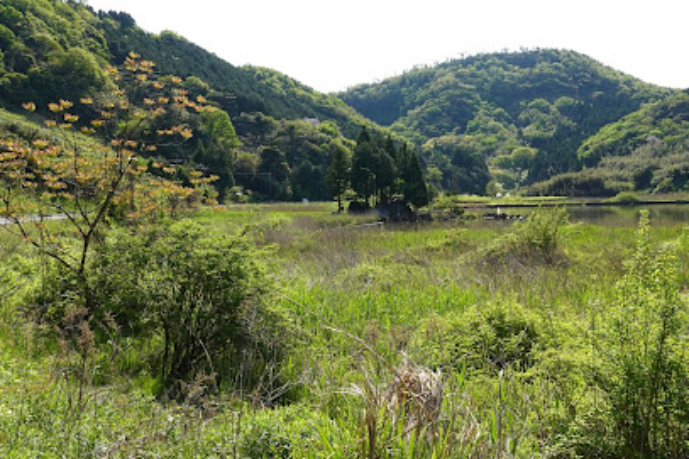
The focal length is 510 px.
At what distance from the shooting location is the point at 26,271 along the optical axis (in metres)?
10.8

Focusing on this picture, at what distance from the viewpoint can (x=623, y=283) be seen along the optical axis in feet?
12.0

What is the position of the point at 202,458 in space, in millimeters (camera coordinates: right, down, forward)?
(-1008, 1672, 3942)

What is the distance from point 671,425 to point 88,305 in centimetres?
809

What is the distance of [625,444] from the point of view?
129 inches

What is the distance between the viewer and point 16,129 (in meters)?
55.2

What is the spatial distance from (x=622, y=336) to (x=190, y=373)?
205 inches

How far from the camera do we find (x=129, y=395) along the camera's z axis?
19.1 feet

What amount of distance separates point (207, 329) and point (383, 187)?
41.2 m

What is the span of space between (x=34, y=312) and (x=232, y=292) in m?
3.74

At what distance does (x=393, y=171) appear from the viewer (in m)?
46.0

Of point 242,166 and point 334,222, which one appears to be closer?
point 334,222

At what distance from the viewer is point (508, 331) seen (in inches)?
244

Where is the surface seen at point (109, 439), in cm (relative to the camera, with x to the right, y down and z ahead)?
(-183, 167, 441)

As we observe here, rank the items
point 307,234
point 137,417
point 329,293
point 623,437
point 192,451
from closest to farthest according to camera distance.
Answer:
point 623,437 → point 192,451 → point 137,417 → point 329,293 → point 307,234

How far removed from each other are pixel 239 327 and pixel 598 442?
15.6ft

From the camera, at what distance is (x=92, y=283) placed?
28.3 feet

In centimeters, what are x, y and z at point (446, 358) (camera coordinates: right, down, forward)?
(118, 147, 572)

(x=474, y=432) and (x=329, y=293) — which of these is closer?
(x=474, y=432)

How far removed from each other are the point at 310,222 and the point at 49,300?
75.0 ft

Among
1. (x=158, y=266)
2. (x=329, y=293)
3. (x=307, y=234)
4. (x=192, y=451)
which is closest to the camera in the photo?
(x=192, y=451)

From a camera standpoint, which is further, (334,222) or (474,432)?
(334,222)

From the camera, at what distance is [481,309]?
6.90 metres
